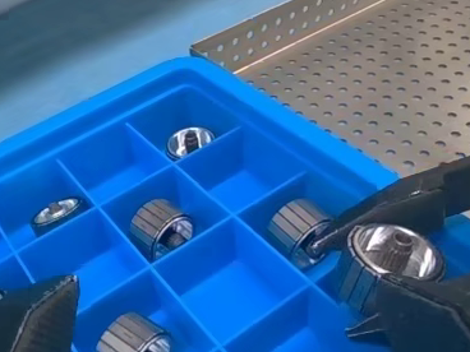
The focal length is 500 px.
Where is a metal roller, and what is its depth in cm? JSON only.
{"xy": [378, 250], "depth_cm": 18.0}
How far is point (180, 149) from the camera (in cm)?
31.3
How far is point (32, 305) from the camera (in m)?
0.08
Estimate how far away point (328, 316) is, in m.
0.22
